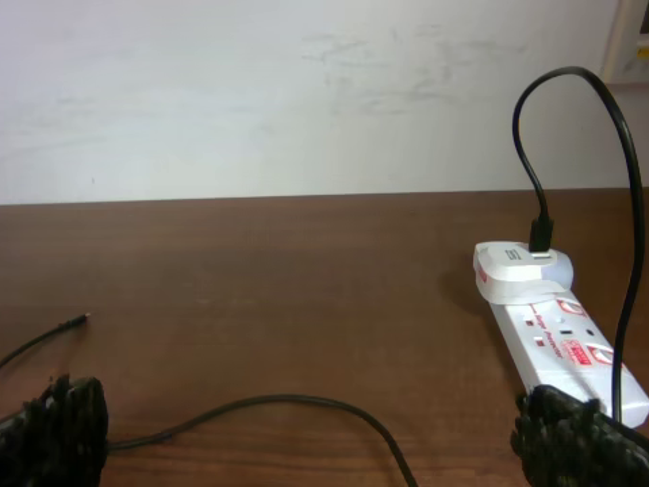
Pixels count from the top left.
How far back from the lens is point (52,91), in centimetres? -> 57.0 cm
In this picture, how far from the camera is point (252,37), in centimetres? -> 53.0 cm
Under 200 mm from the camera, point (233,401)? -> no
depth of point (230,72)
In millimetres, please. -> 550 mm
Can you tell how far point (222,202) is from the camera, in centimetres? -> 62.7 cm
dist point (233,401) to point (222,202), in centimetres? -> 36.7 cm
